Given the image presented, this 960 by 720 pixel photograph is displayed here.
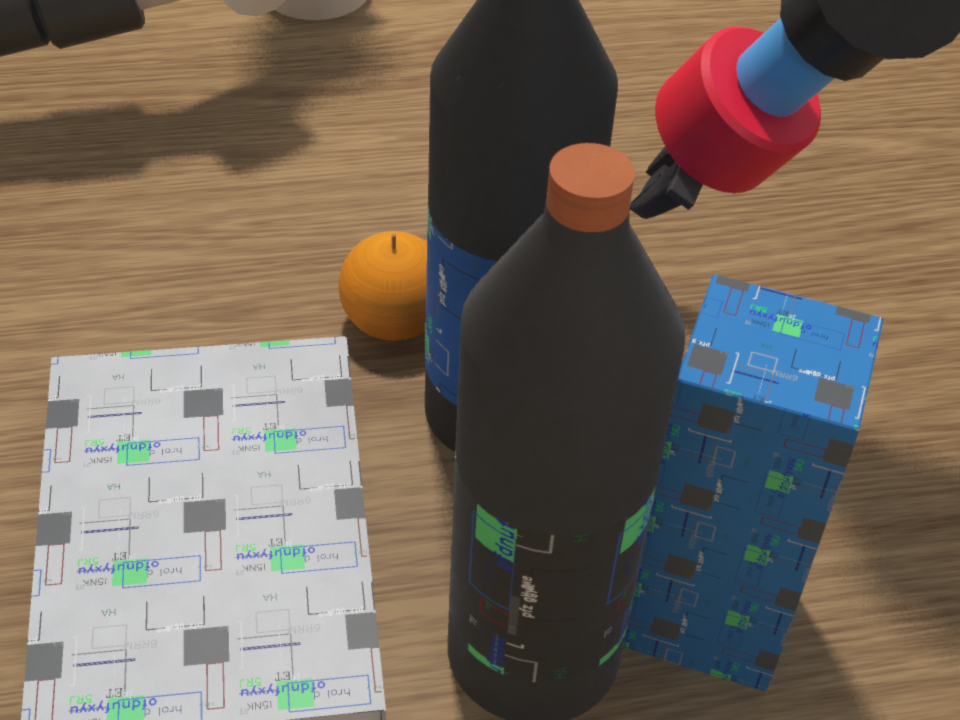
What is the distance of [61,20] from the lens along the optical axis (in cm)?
91.6

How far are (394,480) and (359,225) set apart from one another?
0.214m

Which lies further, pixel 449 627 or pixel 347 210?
pixel 347 210

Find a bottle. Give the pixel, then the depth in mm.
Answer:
(558,447), 555 mm

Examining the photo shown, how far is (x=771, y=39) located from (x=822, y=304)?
17.2 centimetres

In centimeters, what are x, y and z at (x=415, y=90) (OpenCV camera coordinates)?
(-4.7, -19.5, 105.4)

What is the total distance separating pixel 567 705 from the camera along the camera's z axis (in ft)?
2.293

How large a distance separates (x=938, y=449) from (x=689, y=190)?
217 mm

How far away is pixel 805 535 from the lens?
0.632 m

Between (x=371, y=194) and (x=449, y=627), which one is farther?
(x=371, y=194)

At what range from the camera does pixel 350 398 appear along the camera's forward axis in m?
0.818

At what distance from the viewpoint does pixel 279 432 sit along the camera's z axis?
799mm

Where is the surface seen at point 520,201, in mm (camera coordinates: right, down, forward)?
(19, -74, 677)

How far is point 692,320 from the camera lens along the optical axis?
90.3cm

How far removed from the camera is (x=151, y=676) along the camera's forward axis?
69.3 cm

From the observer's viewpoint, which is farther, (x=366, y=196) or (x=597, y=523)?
(x=366, y=196)

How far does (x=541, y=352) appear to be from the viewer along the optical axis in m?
0.534

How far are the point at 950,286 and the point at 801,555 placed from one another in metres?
0.358
